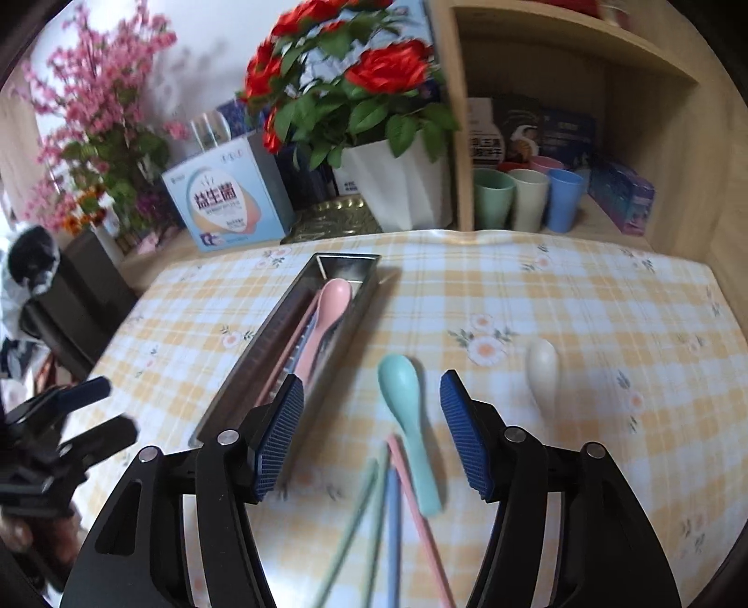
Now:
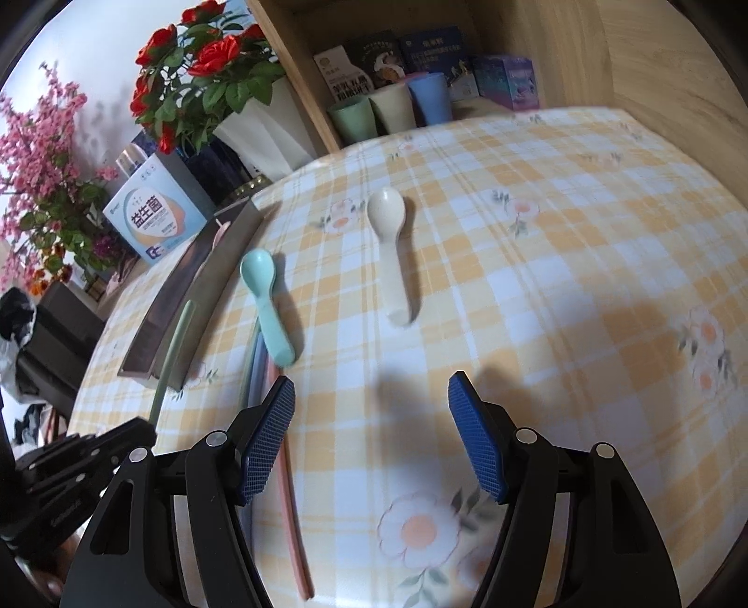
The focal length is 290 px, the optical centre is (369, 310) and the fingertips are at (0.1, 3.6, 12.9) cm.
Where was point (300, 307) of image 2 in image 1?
[447, 450]
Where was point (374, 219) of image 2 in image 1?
[532, 379]
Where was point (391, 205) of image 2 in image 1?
[548, 370]
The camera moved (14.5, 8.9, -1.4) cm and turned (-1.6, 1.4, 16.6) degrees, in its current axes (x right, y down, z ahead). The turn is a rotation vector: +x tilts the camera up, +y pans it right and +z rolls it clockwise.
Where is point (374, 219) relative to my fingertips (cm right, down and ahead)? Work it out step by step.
Same point in image 1: (532, 379)
Lens distortion: too large to triangulate
Depth by eye ≈ 24.7 cm
Right of the camera ≈ 0.4 cm
Down from the camera ≈ -8.1 cm
From the fingertips = (right, down, depth) − fingertips = (0.4, -8.1, 24.7) − (0.1, 3.6, 12.9) = (0.3, -11.7, 11.8) cm
Would the fingertips close on that exact spot? no
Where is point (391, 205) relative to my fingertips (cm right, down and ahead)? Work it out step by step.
Same point in image 1: (548, 370)
Lens distortion: too large to triangulate
Depth by eye ≈ 24.5 cm
Right of the camera ≈ 1.9 cm
Down from the camera ≈ -9.4 cm
From the fingertips = (right, down, depth) − fingertips = (1.9, -9.4, 24.5) − (0.1, 3.6, 12.9) = (1.8, -13.0, 11.6) cm
Would the fingertips close on that exact spot? no
